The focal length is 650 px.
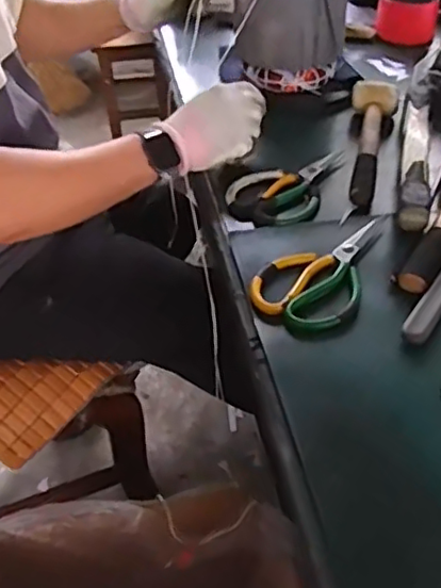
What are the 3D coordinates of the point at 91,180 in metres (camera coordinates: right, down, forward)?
(-0.144, -0.126, 0.743)

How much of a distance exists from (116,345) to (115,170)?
0.948 feet

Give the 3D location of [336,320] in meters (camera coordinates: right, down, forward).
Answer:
(0.108, 0.024, 0.602)

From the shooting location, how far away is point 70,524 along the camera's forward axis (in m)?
0.782

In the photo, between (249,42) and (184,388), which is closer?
(249,42)

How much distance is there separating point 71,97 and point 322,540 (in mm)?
2647

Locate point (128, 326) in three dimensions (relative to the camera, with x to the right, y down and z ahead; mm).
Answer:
(-132, 47, 943)

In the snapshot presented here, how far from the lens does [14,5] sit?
1.043 metres

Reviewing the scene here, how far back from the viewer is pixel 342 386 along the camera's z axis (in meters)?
0.543

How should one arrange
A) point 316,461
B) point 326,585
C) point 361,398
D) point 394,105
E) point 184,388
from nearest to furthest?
point 326,585 < point 316,461 < point 361,398 < point 394,105 < point 184,388

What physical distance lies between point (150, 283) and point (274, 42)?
0.388 m

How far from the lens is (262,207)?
0.758 metres

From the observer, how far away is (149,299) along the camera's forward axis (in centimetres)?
94.0

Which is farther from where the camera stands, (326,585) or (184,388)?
(184,388)

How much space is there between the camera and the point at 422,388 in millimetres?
538

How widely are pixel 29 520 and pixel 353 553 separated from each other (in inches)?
19.30

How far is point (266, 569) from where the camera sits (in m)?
0.838

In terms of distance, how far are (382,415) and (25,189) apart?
1.436ft

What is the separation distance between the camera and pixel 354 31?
1195 millimetres

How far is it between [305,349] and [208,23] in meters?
0.911

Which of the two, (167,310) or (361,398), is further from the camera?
(167,310)

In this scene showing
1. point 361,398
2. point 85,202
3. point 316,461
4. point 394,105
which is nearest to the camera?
point 316,461

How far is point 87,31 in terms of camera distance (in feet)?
3.502
